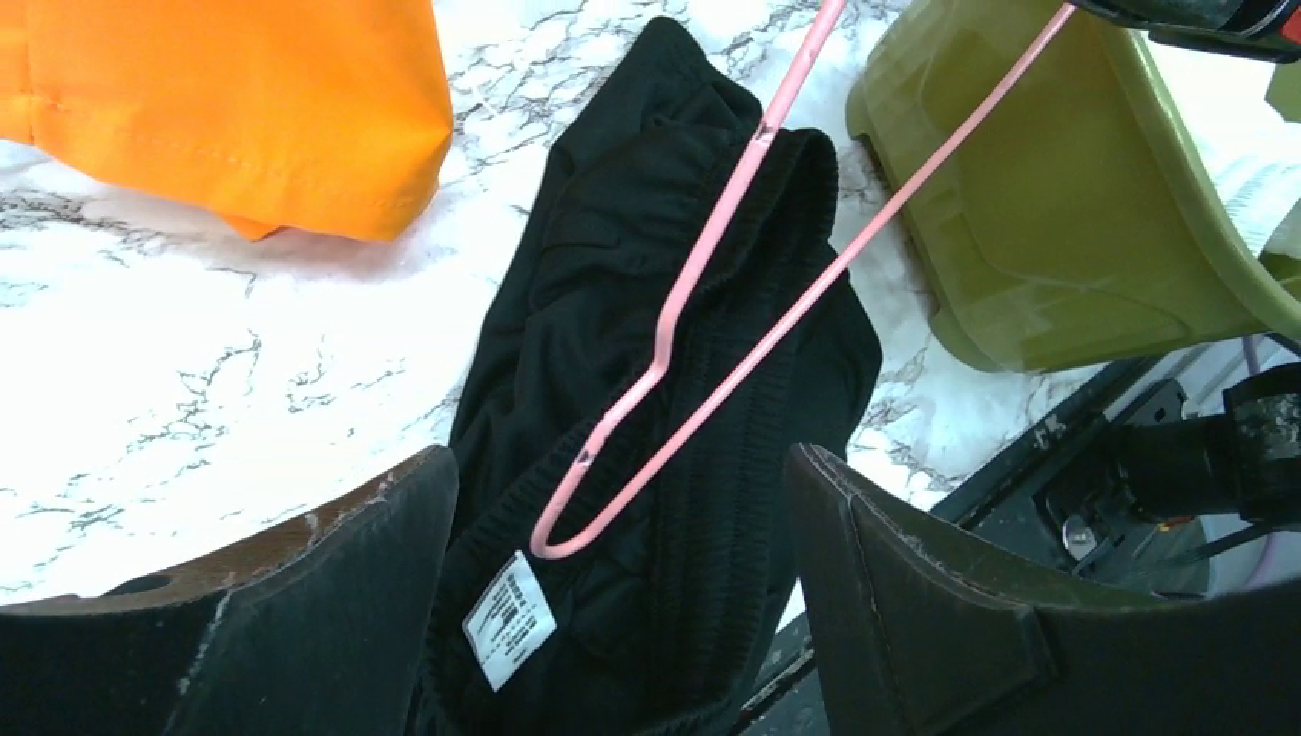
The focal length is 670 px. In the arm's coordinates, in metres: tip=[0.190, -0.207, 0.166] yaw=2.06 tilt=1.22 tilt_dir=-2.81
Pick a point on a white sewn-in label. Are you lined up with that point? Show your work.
White sewn-in label: pixel (508, 624)
Spot straight below the gripper: (527, 506)
Gap right in the image ≈ -0.002 m
Gap up in the image ≈ -0.038 m
Image right, in the arm's axes = (cos(yaw), sin(yaw)) = (cos(2.06), sin(2.06)) = (-0.470, 0.883)
Image up, in the arm's axes = (-sin(yaw), cos(yaw)) = (-0.883, -0.470)
Move = gap right · image right + gap up · image up = -0.002 · (-0.470, 0.883) + (-0.038) · (-0.883, -0.470) = (0.034, 0.016) m
Target = tip + move = (0.190, -0.207) + (0.034, 0.016) = (0.224, -0.191) m
Distance to move = √(0.034² + 0.016²) = 0.038 m
Lined up (within 0.02 m)? 0.038 ≥ 0.02, so no
